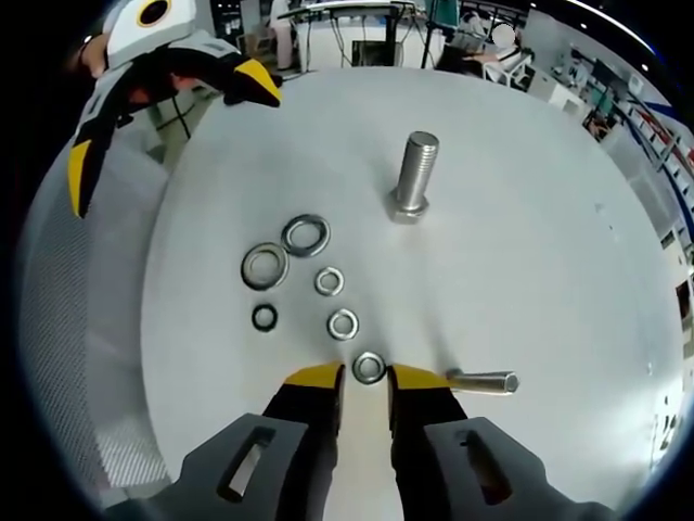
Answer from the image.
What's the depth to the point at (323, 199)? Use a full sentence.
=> The point at (323, 199) appears at a camera distance of 17.5 cm.
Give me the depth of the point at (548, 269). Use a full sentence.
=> The distance from the camera to the point at (548, 269) comes out to 14.9 cm.
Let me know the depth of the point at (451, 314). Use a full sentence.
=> The depth of the point at (451, 314) is 13.5 cm.
